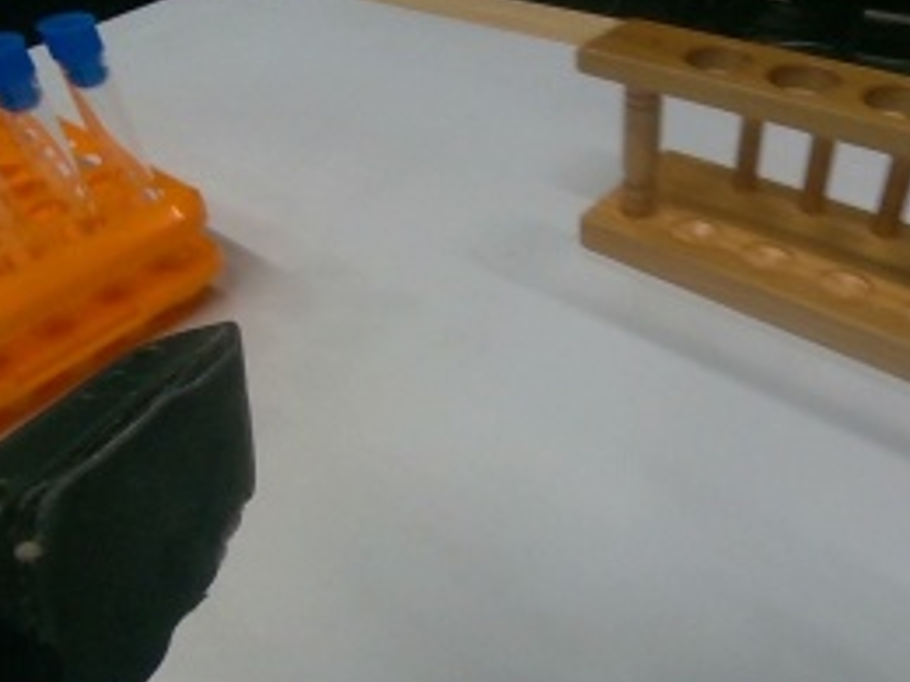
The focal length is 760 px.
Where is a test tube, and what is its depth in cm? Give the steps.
Position in the image: (71, 29)
Endpoints: (61, 14), (150, 200)
Apparent size = √((150 - 61)² + (200 - 14)²) = 206 px
Physical size ≈ 6.6 cm
Depth = focal length × physical size / apparent size = 760 × 6.6 / 206 = 24.3 cm
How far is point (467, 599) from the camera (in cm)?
20.3
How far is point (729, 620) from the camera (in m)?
0.194
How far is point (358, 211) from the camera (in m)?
0.351
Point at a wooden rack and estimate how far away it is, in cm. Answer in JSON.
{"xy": [904, 295], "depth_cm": 26.2}
